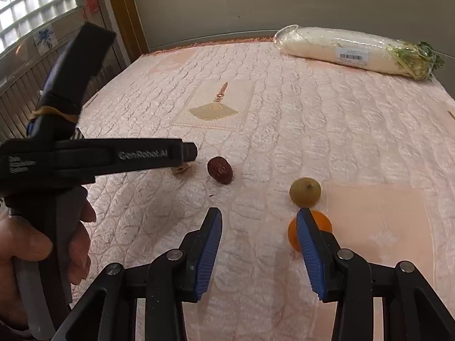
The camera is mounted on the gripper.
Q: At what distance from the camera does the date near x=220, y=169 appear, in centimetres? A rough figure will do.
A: 19 centimetres
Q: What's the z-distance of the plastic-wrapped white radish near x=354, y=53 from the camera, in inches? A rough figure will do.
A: 12 inches
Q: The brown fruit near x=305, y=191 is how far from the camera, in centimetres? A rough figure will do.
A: 16 centimetres
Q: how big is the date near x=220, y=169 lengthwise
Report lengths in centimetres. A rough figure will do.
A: 3 centimetres
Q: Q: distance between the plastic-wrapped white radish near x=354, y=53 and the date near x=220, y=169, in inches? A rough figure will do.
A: 12 inches
